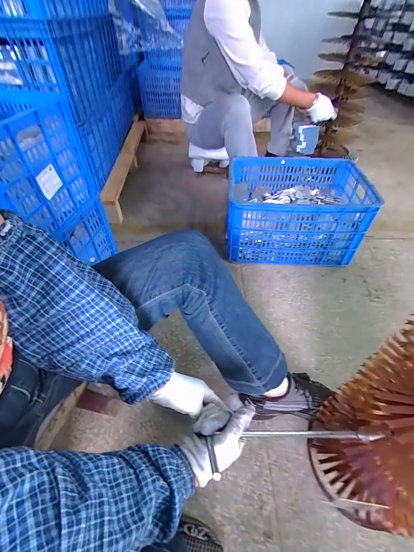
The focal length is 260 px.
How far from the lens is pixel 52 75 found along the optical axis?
0.82 meters

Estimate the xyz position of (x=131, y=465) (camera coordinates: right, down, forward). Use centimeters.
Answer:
(-8.9, 22.4, 29.6)

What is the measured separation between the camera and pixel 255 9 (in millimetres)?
1024

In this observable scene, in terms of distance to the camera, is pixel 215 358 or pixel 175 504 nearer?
pixel 175 504

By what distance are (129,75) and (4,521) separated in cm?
198.4

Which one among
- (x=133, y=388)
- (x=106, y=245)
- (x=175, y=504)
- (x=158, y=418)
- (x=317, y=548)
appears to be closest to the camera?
(x=175, y=504)

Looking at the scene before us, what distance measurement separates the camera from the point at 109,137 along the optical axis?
1.22m

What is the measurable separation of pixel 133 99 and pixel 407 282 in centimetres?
179.9

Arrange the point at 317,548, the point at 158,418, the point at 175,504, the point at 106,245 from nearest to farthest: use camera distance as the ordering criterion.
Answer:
1. the point at 175,504
2. the point at 317,548
3. the point at 158,418
4. the point at 106,245

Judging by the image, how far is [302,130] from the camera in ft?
3.83

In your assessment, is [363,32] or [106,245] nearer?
[106,245]

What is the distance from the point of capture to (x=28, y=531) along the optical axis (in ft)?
0.63

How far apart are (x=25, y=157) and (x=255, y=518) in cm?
88.6

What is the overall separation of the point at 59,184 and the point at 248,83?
2.669ft

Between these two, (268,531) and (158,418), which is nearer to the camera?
(268,531)

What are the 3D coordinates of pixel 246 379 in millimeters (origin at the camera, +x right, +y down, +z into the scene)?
(85, 221, 534)

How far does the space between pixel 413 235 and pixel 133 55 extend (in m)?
1.74

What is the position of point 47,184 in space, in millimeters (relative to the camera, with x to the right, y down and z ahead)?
(-385, -219, 639)

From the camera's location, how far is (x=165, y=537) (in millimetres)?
303

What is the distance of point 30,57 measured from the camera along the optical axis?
0.79 m

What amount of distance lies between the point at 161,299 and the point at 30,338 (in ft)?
0.56

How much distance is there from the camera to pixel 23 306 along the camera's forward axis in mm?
286

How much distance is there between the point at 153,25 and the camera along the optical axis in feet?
4.58
